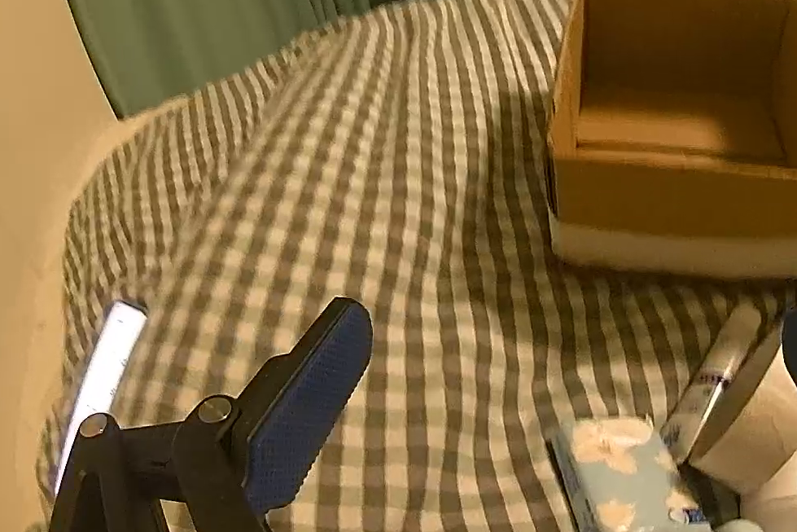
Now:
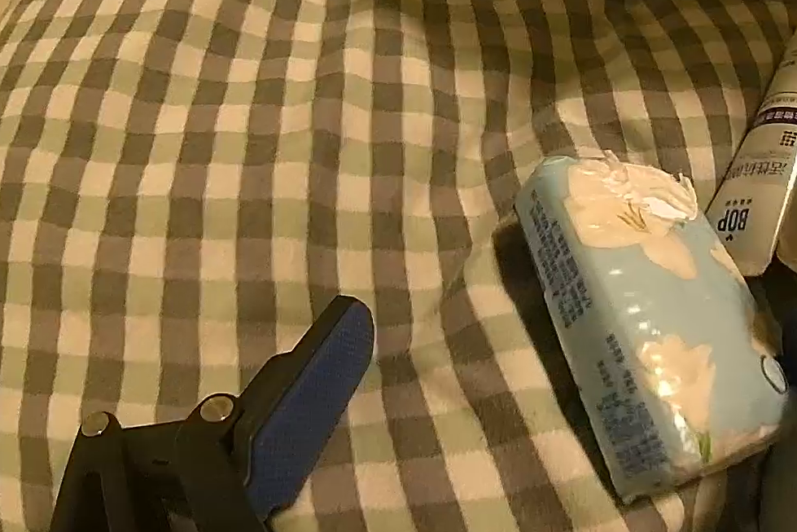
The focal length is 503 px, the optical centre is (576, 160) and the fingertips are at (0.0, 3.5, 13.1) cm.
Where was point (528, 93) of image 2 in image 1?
[559, 358]
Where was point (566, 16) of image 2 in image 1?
[583, 307]
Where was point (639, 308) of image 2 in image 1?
[600, 489]
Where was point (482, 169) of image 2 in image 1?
[532, 400]
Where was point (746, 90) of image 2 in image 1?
[690, 362]
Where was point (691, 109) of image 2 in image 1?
[655, 375]
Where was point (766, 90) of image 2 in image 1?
[702, 361]
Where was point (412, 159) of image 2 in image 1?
[494, 393]
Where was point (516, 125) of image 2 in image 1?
[552, 377]
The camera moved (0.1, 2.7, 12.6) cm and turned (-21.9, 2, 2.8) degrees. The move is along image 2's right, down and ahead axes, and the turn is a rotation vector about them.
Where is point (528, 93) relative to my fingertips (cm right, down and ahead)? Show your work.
Match in image 1: (559, 358)
Lens distortion: too large to triangulate
Estimated depth ≈ 16.1 cm
Right of the camera = (x − centre x) × depth / focal length = (528 − 576) × 16.1 / 503 = -1.5 cm
Down from the camera = (y − centre y) × depth / focal length = (93 − 160) × 16.1 / 503 = -2.1 cm
From the fingertips = (right, down, depth) − fingertips = (-1.5, -2.1, 16.1) − (0.0, 3.5, 13.1) = (-1.5, -5.6, 3.0) cm
Between the fingers? no
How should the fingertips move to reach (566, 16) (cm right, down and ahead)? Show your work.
Match in image 1: (583, 307)
Lens distortion: too large to triangulate
Estimated depth ≈ 17.8 cm
Right of the camera = (x − centre x) × depth / focal length = (566 − 576) × 17.8 / 503 = -0.4 cm
Down from the camera = (y − centre y) × depth / focal length = (16 − 160) × 17.8 / 503 = -5.1 cm
From the fingertips = (right, down, depth) − fingertips = (-0.4, -5.1, 17.8) − (0.0, 3.5, 13.1) = (-0.4, -8.6, 4.7) cm
Between the fingers? no
